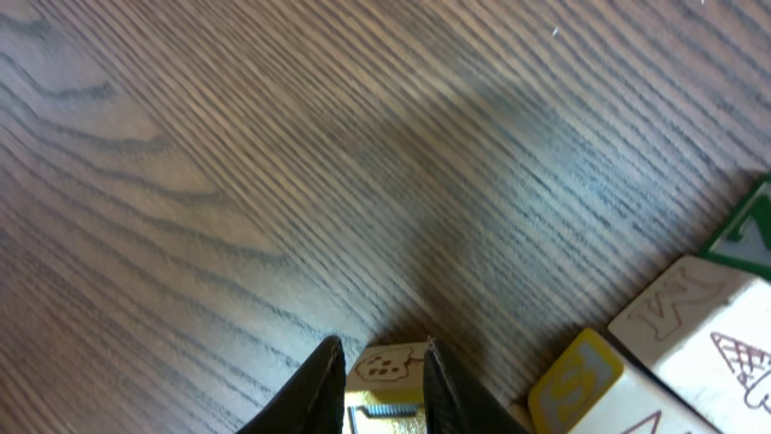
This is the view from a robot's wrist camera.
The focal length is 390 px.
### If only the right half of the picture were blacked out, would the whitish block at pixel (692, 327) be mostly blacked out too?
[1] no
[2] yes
2

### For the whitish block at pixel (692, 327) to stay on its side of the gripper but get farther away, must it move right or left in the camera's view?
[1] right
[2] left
1

